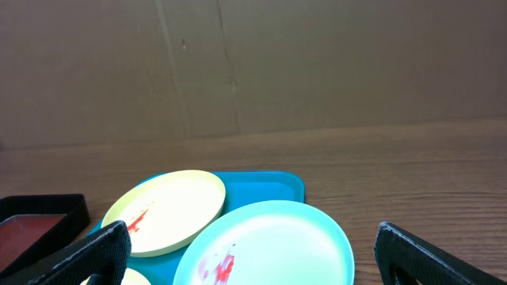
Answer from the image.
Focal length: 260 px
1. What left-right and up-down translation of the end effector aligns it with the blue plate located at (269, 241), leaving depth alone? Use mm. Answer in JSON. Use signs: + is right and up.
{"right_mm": 21, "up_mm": -167}
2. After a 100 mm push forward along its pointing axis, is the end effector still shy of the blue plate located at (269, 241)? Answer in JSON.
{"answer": true}
